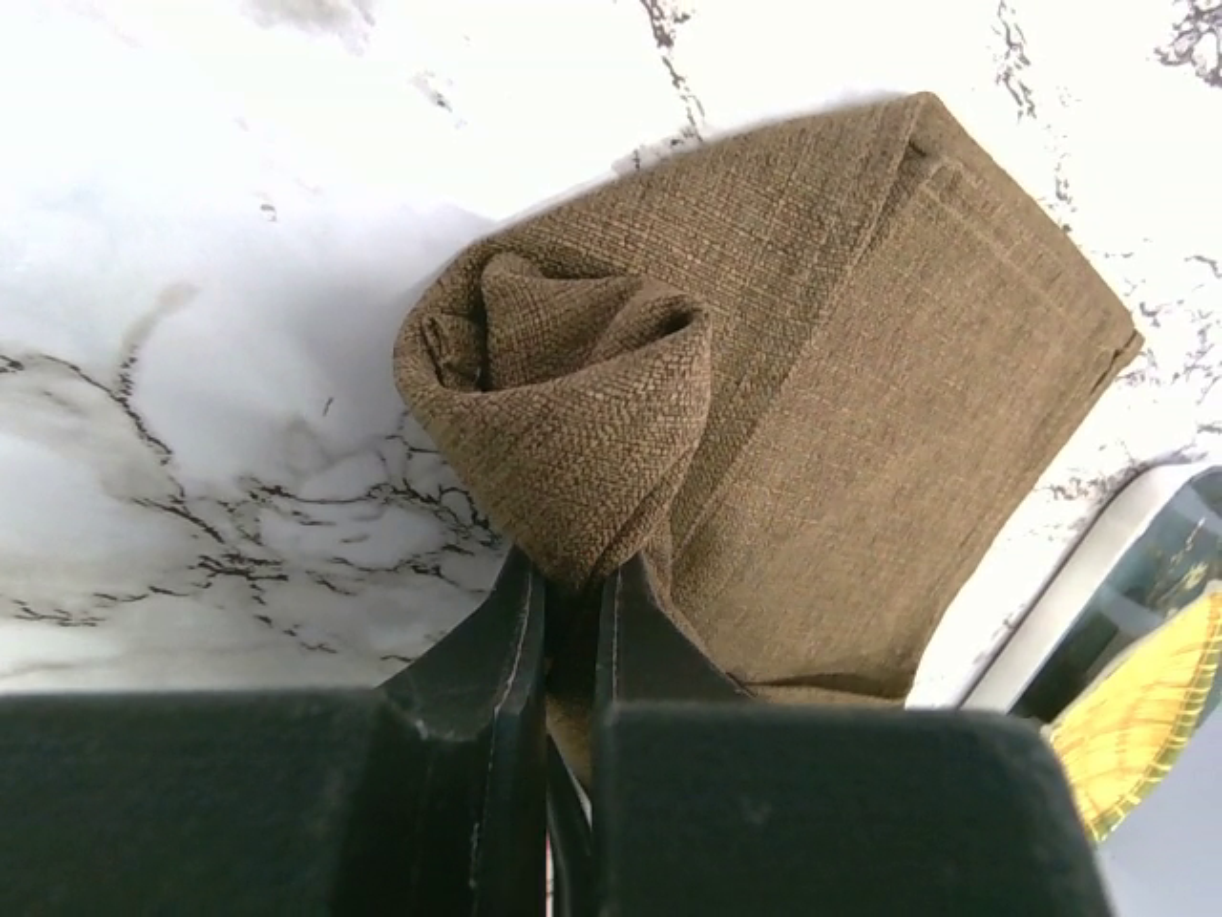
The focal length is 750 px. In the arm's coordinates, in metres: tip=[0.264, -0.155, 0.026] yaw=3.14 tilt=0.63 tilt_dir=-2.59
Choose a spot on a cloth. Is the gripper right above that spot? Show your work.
Cloth: pixel (783, 363)
Going straight down, the gripper lands at: (554, 529)
Offset right in the image ~ 0.057 m
Offset up in the image ~ 0.026 m
Image right, in the arm's axes = (cos(yaw), sin(yaw)) = (cos(3.14), sin(3.14)) = (-1.000, 0.002)
Image up, in the arm's axes = (-sin(yaw), cos(yaw)) = (-0.002, -1.000)
Move = offset right * image right + offset up * image up = 0.057 * (-1.000, 0.002) + 0.026 * (-0.002, -1.000) = (-0.057, -0.026) m
Goal = tip + move = (0.264, -0.155) + (-0.057, -0.026) = (0.207, -0.181) m
Length of the move = sqrt((-0.057)**2 + (-0.026)**2) = 0.063 m
Lined up (within 0.02 m)? 0.063 >= 0.02, so no
